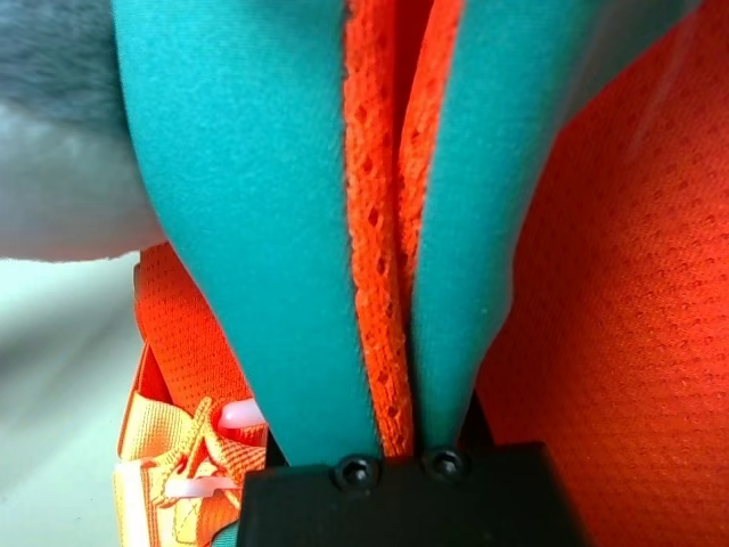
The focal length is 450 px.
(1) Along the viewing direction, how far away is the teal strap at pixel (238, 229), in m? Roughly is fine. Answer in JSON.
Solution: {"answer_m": 0.06}
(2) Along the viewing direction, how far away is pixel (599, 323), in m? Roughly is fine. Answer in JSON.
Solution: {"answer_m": 0.13}
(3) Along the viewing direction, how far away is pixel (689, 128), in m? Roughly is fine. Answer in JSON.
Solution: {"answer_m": 0.12}
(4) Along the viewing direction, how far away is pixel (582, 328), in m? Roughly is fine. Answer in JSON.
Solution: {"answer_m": 0.13}
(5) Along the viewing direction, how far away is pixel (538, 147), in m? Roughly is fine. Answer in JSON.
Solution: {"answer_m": 0.06}
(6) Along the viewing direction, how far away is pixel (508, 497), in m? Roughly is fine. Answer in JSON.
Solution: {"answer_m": 0.07}
